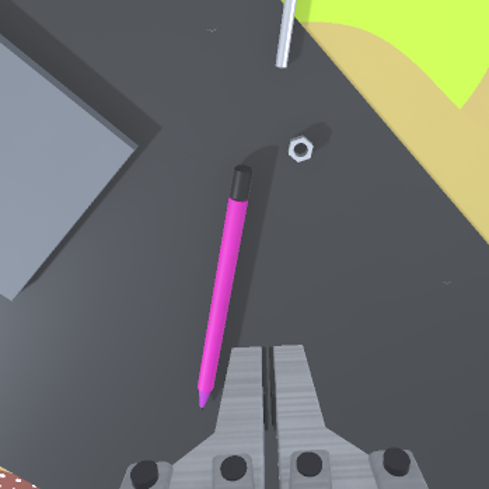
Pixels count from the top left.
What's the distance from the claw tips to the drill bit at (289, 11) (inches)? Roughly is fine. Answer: Measured at the fingertips, my distance to the drill bit at (289, 11) is 5 inches.
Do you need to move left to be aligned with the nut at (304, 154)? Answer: No.
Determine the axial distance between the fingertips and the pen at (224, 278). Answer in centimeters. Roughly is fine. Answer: Along the tool axis, the pen at (224, 278) sits beyond the tool tip by 10 centimeters.
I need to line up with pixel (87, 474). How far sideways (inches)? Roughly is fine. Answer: In the left-right direction, pixel (87, 474) is displaced from the claw by 4 inches left.
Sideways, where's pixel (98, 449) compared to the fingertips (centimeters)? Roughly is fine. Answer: The lateral shift required before the jaws line up with pixel (98, 449) is 10 centimeters left.
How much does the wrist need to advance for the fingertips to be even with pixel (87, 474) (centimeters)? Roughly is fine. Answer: Measured along the approach axis, the fingertips are short of pixel (87, 474) by 11 centimeters.
